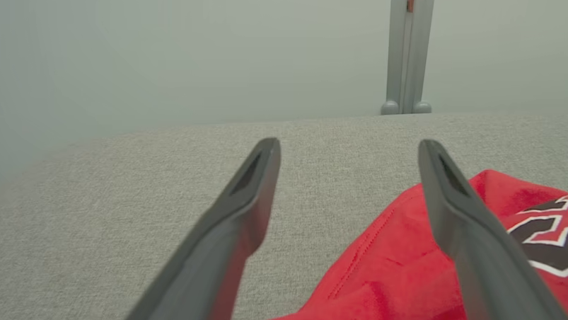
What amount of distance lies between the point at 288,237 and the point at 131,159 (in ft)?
0.705

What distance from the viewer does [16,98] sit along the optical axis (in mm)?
772

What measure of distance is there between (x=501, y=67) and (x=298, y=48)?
42.5 cm

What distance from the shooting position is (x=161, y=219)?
0.301 metres

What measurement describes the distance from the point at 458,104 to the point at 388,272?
2.042ft

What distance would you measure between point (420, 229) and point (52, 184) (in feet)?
1.155

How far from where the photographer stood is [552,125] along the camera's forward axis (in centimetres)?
35.4

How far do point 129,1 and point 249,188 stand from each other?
0.689m

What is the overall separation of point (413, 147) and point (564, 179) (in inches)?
5.41

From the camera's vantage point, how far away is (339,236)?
0.843 ft

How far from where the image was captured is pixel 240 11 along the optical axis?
0.642 m

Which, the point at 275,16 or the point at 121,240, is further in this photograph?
the point at 275,16

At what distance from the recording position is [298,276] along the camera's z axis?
0.235m

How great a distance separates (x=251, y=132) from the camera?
1.359 feet

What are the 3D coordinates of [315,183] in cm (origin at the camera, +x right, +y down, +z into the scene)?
(3.0, 2.1, 31.0)

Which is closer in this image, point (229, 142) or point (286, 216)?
point (286, 216)

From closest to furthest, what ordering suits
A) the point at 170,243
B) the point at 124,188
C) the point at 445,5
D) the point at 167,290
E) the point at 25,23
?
the point at 167,290, the point at 170,243, the point at 124,188, the point at 445,5, the point at 25,23

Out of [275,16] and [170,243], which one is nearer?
[170,243]

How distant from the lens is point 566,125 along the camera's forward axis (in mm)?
352

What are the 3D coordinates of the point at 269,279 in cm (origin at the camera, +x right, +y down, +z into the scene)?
(-0.8, 7.8, 23.7)

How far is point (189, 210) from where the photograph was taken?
11.98 inches

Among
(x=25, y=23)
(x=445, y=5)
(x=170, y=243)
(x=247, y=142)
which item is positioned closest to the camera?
(x=170, y=243)

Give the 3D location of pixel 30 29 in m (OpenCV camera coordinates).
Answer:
(-0.468, -0.244, 0.687)
